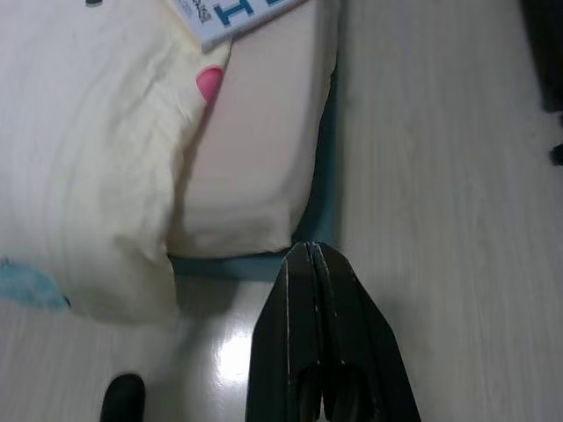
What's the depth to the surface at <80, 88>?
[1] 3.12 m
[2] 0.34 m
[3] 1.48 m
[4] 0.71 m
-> [2]
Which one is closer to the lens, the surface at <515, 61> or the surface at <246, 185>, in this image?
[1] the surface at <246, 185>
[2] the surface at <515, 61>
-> [1]
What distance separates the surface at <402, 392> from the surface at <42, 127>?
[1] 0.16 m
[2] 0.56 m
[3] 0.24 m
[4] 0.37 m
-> [4]
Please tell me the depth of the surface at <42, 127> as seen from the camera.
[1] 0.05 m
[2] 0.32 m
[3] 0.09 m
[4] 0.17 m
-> [2]
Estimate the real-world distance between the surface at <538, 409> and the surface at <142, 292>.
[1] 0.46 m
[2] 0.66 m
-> [2]
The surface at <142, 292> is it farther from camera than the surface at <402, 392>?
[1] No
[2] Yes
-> [2]
